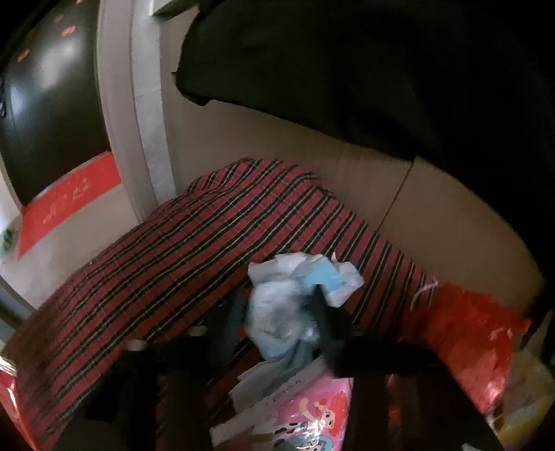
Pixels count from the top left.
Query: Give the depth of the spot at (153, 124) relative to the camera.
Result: Close to 38.3cm.
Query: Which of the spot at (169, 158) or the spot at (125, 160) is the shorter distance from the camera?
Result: Looks like the spot at (125, 160).
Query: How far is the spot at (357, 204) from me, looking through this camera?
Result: 20.9cm, roughly.
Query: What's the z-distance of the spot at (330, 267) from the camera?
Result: 15.3cm.
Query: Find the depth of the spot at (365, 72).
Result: The depth is 11.1cm.
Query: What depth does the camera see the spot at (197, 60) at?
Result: That's 16.0cm.
